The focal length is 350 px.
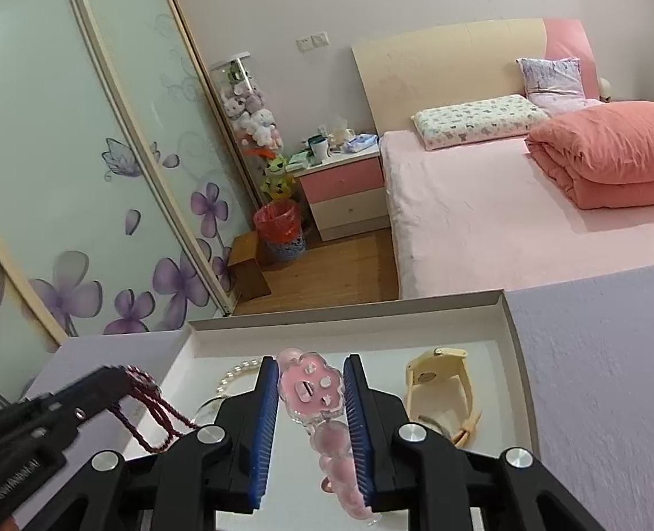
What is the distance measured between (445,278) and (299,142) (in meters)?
1.54

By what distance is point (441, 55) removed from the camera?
1623 millimetres

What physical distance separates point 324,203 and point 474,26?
135.6 centimetres

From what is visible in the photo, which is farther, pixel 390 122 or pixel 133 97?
pixel 390 122

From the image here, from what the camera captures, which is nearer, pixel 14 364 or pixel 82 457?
pixel 82 457

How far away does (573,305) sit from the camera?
0.26 meters

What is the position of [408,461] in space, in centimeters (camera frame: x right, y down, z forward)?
(1.9, 4.3, 6.8)

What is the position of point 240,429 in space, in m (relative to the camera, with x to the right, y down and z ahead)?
(-0.021, 0.040, 0.078)

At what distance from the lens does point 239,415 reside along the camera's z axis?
3.29 inches

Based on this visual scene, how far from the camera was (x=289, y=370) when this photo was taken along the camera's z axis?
12.0 cm

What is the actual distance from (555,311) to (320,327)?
220 millimetres

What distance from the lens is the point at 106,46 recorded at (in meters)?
1.07

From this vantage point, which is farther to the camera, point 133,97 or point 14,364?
point 133,97

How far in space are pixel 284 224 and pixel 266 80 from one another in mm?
890

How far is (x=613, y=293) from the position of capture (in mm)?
252

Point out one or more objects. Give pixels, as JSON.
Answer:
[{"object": "pink bead bracelet", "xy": [313, 390]}]

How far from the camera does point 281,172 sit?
6.427 ft

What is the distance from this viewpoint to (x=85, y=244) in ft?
3.20
